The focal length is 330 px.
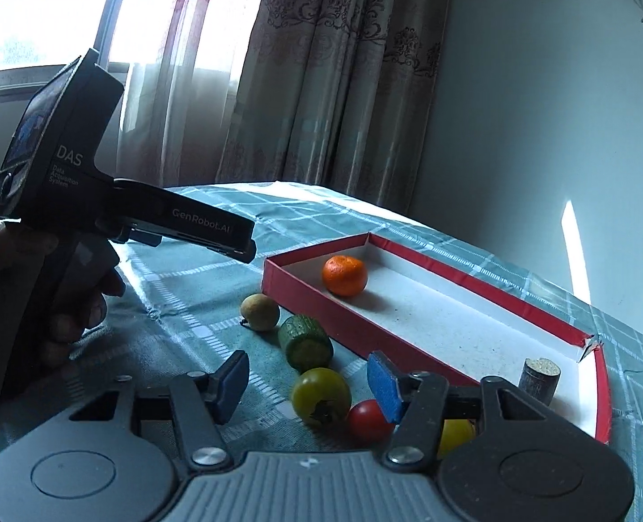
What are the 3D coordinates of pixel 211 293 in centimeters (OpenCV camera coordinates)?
(-9.5, 2.7, 27.7)

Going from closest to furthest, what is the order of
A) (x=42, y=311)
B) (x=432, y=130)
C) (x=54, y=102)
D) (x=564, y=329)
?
(x=54, y=102)
(x=42, y=311)
(x=564, y=329)
(x=432, y=130)

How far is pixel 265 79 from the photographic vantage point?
943mm

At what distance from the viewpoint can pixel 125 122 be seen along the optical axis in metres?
0.774

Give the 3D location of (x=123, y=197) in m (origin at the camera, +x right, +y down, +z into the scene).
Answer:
(-0.101, -0.034, 0.148)

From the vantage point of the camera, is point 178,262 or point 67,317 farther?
point 178,262

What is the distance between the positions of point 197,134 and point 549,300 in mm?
977

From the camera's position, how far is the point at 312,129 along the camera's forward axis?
3.253 ft

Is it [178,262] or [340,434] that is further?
[178,262]

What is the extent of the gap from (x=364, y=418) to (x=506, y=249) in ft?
3.750

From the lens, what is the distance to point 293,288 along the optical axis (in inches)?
10.62

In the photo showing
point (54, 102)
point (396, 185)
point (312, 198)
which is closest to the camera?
point (54, 102)

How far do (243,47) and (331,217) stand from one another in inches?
24.89

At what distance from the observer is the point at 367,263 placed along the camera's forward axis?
414mm

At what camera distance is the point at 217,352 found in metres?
0.211

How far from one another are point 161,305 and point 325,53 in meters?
0.952

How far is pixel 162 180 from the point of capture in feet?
2.805

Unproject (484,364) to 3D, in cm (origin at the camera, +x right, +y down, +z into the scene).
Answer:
(14.4, 8.9, 26.1)

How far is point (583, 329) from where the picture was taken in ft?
1.204

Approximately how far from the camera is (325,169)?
1.144 m

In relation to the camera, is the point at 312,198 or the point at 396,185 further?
the point at 396,185

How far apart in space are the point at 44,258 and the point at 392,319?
0.276m

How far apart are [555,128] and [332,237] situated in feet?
3.242
